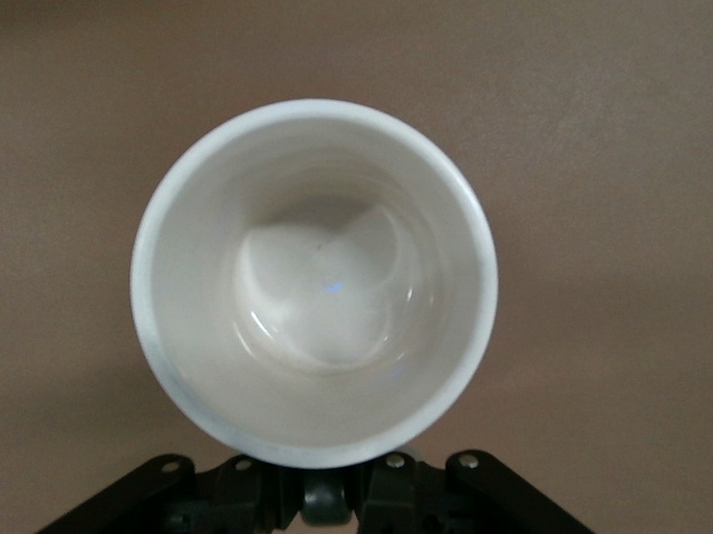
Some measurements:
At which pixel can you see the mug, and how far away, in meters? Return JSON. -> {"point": [315, 278], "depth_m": 0.176}
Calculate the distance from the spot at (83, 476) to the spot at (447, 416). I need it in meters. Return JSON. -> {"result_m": 0.183}
